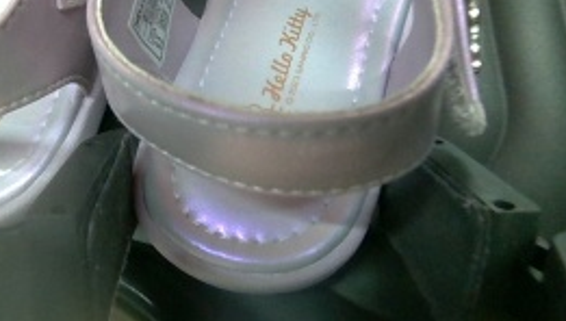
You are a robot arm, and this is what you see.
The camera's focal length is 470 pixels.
Let me know the depth of the surface at column 85, row 194. (Unit: cm) Tell me briefly.
I'd estimate 6.8 cm.

Is the surface at column 506, row 63 in front of the surface at column 194, row 296, as seen from the camera? True or false?
False

Estimate how far from the lens the surface at column 53, row 168 is. (Unit: cm) Tell me briefly.
The surface at column 53, row 168 sits about 9.4 cm away.

What's the distance from my viewpoint to the surface at column 239, row 252 (cm)? Tell me briefly.
Estimated at 7.7 cm.

Depth to the surface at column 200, row 202, please. (Unit: cm) Tell me briefly.
Close to 8.1 cm.

